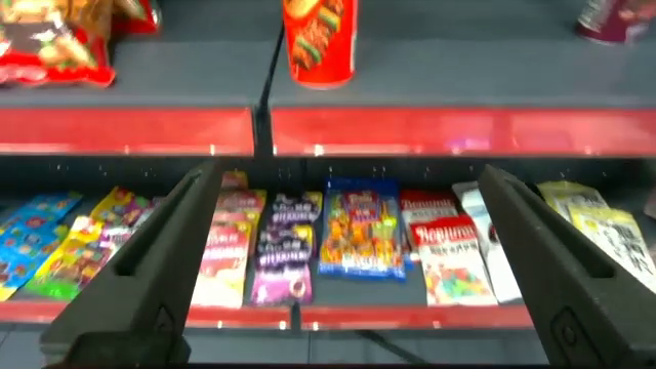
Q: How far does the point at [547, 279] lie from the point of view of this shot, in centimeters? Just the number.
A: 8.9
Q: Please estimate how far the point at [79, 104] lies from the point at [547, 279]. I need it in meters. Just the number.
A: 0.369
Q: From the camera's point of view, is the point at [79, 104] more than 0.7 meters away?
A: no
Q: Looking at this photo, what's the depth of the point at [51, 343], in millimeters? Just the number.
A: 63
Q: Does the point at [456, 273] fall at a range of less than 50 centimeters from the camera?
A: no
